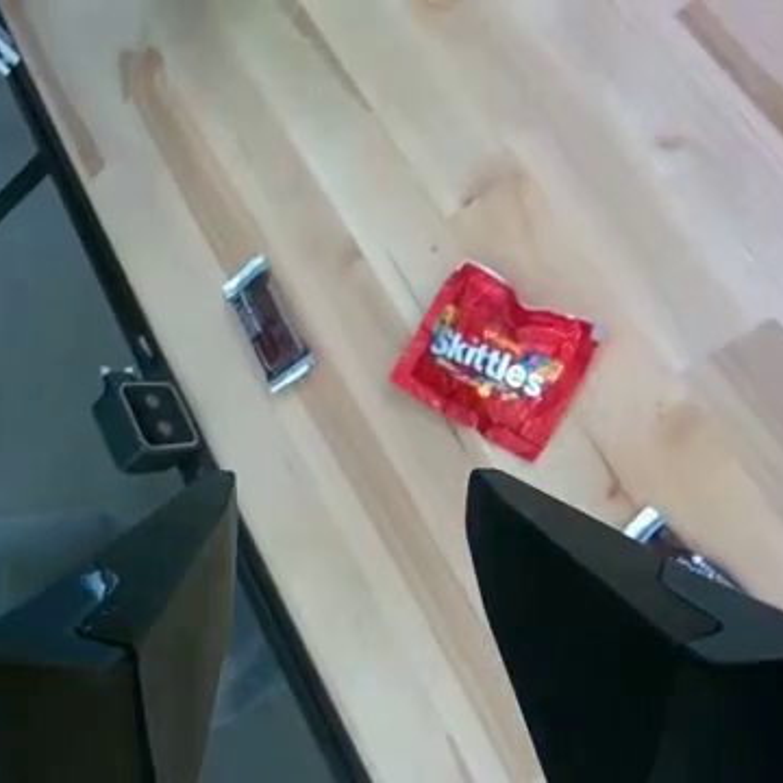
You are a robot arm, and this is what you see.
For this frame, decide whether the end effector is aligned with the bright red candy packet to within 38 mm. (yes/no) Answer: No.
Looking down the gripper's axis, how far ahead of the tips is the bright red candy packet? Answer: Around 220 mm forward.
